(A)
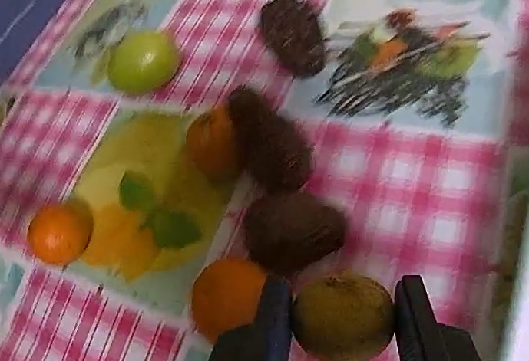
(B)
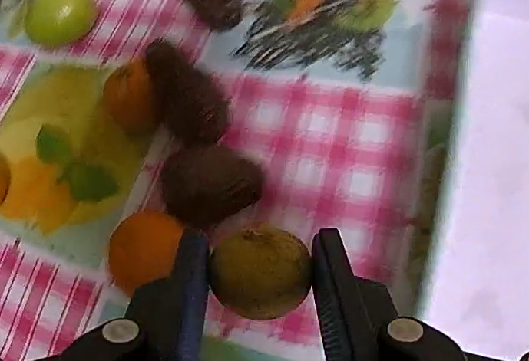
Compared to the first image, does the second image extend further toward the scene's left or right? Right
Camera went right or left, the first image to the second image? Right
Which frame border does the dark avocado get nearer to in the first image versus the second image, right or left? Right
